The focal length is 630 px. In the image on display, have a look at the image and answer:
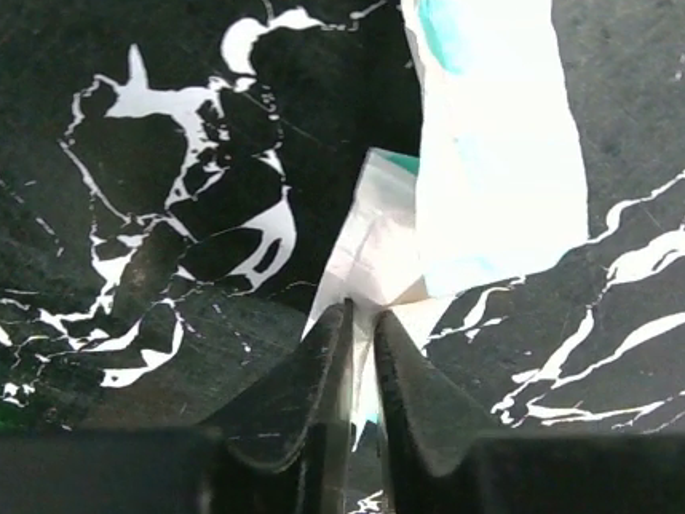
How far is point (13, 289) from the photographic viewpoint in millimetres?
141

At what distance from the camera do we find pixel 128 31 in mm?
101

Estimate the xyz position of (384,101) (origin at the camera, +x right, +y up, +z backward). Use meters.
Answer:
(0.008, 0.028, -0.112)

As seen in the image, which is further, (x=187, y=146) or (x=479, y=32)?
(x=187, y=146)

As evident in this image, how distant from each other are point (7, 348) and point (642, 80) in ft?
0.501

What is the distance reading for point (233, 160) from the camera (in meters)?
0.119

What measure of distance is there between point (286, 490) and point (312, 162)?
0.272 ft

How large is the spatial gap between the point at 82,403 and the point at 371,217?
0.100m

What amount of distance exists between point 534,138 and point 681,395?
123 millimetres

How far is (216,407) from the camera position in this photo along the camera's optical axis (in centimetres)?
17.6

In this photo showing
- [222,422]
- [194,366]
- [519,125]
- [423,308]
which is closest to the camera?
[222,422]

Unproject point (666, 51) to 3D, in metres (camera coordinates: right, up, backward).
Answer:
(0.057, 0.036, -0.107)

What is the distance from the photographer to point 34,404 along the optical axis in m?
0.171

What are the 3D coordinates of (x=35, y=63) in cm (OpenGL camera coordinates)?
(-5.1, 3.2, -10.4)

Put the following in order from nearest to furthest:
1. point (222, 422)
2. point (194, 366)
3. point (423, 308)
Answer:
point (222, 422), point (423, 308), point (194, 366)

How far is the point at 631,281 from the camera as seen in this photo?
0.148 m

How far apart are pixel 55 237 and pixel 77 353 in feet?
0.129

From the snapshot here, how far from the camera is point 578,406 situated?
185 mm

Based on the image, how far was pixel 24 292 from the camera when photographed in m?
0.142

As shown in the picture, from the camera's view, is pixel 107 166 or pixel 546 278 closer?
pixel 107 166

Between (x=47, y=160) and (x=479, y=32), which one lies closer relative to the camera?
(x=479, y=32)

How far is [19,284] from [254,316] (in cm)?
5.2

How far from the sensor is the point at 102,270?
13.8cm
